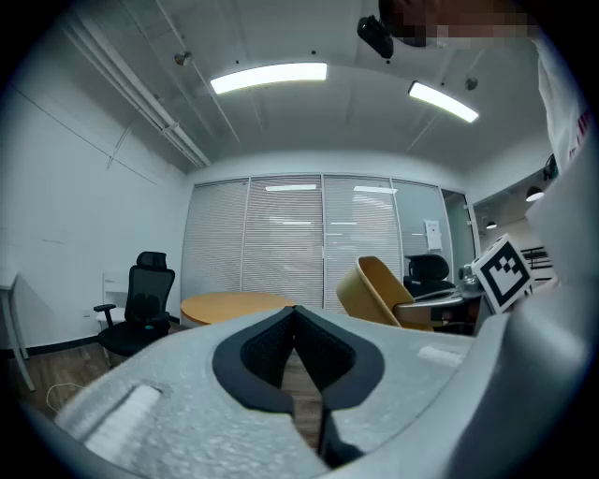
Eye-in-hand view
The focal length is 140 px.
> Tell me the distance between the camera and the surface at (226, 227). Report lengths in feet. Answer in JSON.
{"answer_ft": 6.3}
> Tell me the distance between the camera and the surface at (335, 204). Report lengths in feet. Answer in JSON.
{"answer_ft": 6.2}
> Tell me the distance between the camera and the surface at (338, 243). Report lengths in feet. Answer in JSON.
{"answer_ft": 5.9}
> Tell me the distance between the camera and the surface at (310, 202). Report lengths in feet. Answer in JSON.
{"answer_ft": 6.3}
